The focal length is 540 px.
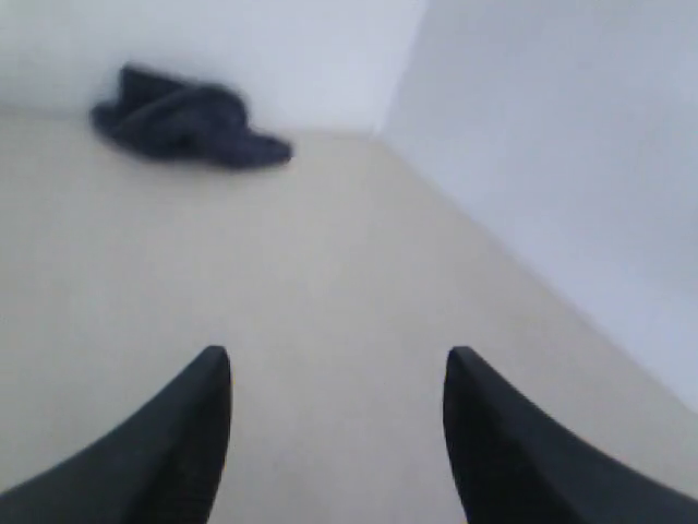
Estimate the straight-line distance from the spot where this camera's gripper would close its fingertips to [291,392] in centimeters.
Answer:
23.6

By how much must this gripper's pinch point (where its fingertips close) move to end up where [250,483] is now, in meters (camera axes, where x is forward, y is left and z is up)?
(0.165, 0.051, -0.096)

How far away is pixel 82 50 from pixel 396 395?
469mm

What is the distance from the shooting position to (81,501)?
0.064 m

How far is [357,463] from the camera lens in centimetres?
31.1

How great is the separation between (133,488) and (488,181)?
1.897 ft

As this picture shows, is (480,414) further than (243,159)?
No

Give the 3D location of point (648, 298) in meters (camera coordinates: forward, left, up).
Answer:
(0.460, -0.255, -0.049)

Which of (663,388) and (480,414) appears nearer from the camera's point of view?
(480,414)

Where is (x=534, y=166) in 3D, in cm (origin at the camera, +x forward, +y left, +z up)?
(55.3, -19.2, 7.6)

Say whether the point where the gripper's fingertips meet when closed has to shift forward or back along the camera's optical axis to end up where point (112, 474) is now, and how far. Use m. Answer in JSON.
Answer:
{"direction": "back", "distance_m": 0.049}

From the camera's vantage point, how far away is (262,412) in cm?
32.5

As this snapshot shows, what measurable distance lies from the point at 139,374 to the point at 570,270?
39.7 cm

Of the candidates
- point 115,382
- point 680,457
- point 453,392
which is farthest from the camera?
point 680,457

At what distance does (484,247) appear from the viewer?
1.948 ft

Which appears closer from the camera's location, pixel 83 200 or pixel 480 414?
pixel 480 414

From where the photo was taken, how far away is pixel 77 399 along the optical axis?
0.992 ft

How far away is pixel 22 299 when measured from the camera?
0.354 meters

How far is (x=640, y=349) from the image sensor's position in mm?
467

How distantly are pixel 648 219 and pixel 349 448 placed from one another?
321 millimetres

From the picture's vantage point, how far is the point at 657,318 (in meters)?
0.455

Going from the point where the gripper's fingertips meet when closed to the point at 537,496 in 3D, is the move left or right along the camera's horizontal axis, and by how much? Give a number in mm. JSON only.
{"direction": "right", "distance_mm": 26}

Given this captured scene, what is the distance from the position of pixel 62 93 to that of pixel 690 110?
58.9 cm

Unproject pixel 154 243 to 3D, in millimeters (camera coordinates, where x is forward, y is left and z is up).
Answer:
(443, 159, -3)

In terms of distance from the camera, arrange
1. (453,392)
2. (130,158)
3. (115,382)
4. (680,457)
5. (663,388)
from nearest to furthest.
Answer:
1. (453,392)
2. (115,382)
3. (680,457)
4. (663,388)
5. (130,158)

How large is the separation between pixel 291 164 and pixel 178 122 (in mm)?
152

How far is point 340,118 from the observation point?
2.518 feet
